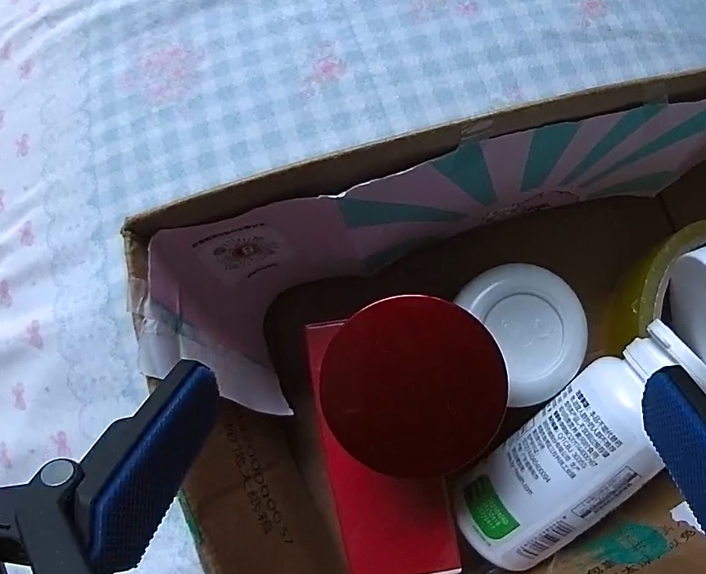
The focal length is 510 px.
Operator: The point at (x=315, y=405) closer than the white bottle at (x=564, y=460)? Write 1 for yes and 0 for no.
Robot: 0
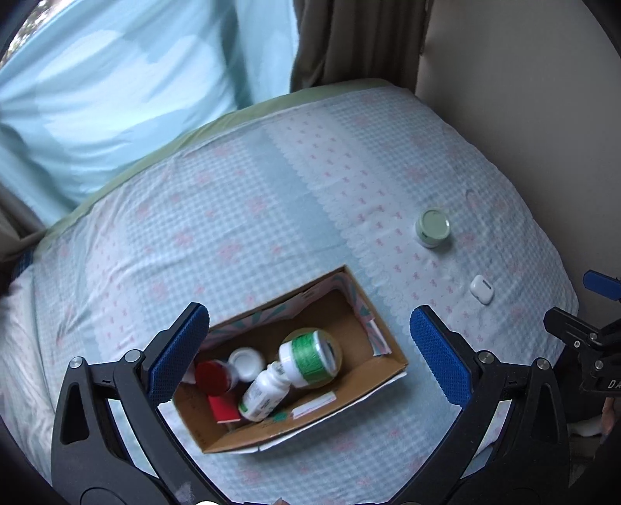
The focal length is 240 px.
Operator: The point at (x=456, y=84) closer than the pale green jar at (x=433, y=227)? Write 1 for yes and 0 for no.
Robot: 0
